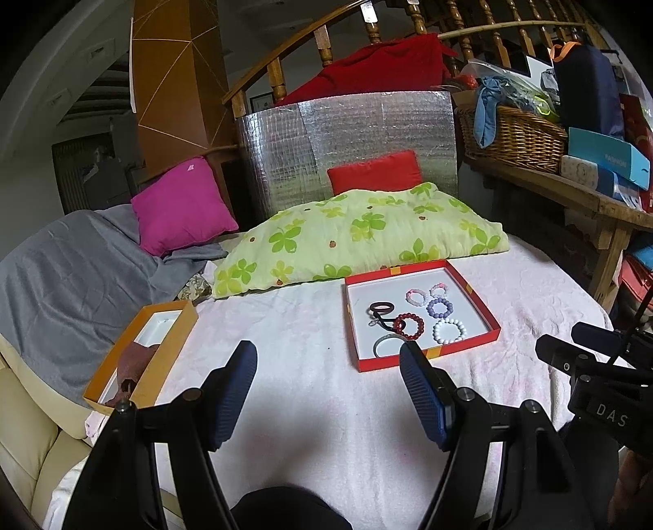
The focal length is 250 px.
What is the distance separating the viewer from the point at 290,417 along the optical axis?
0.340 m

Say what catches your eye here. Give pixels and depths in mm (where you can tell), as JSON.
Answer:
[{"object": "narrow orange box", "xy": [166, 352], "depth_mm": 463}, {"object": "grey blanket", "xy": [74, 265]}]

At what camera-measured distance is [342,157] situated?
3.497 feet

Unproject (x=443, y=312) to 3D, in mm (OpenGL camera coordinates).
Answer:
(236, -65, -464)

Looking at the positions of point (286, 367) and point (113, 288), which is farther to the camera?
point (113, 288)

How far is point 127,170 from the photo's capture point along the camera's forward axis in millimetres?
2354

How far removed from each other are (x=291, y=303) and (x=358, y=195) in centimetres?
45.8

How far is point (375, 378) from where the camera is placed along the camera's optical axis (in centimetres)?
37.7

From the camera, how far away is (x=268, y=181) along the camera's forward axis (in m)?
1.142

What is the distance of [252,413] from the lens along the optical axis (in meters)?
0.353

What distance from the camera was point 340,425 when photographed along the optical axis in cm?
31.8

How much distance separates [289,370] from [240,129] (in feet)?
3.683

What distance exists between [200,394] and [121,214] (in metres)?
1.139

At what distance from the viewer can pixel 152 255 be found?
0.721m

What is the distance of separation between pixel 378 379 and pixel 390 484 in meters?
0.175

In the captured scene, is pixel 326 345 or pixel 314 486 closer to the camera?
pixel 314 486

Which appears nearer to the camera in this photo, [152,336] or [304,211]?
[152,336]

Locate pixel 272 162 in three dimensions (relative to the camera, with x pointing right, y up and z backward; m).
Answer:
(-0.259, 0.564, -1.092)
